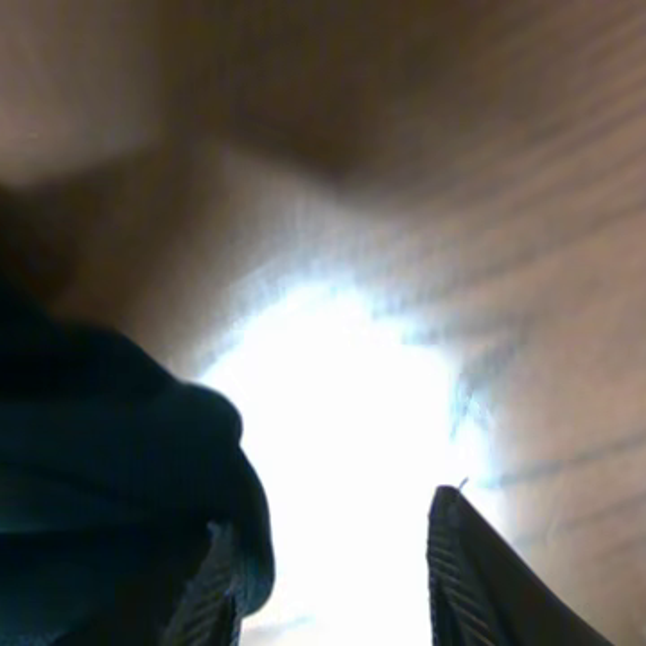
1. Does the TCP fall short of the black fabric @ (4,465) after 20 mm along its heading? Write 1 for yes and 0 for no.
1
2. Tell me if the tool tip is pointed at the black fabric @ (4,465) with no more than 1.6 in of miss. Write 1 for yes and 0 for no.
0
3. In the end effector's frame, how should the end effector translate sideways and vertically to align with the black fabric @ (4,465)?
88 mm to the left, then 26 mm down
